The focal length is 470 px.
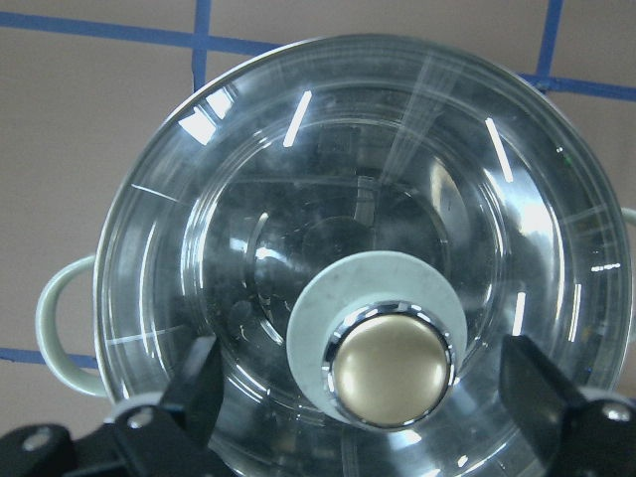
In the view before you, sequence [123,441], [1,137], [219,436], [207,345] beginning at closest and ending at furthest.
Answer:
1. [123,441]
2. [207,345]
3. [219,436]
4. [1,137]

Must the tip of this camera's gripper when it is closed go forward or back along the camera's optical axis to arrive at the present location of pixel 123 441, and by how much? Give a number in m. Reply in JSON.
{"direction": "back", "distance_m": 0.068}

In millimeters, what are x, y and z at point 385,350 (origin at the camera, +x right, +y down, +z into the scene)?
(18, 35, 144)

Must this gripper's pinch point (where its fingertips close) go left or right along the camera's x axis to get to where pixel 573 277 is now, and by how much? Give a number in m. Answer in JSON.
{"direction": "right", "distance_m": 0.103}

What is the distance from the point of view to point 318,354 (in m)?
0.16

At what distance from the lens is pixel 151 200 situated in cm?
20.2

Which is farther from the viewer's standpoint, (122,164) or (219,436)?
(122,164)

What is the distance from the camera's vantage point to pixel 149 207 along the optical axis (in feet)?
0.66

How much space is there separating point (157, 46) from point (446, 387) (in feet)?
0.93

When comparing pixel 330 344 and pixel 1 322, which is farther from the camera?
pixel 1 322

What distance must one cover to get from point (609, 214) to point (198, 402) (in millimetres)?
179

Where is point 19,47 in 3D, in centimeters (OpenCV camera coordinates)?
(-20.3, -12.6, 30.7)

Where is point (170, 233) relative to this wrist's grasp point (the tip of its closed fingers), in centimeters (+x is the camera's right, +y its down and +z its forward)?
(-8.3, -4.0, 5.6)

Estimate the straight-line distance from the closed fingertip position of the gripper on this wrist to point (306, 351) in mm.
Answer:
18

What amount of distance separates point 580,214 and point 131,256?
0.20m

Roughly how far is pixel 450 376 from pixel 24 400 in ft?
1.10

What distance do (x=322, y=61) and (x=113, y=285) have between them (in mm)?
131

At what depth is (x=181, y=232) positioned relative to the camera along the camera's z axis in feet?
0.72

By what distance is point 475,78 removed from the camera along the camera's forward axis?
195 millimetres

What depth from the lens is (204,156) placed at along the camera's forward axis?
0.686 ft

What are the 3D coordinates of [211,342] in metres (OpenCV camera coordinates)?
(-0.034, 0.031, 0.137)

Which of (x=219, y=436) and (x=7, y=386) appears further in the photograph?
(x=7, y=386)

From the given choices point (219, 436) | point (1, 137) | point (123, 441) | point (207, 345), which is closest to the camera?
point (123, 441)

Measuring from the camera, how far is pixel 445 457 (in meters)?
0.23

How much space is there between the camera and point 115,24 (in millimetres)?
307

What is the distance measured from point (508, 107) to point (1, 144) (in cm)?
32.0

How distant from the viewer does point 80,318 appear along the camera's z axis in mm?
334
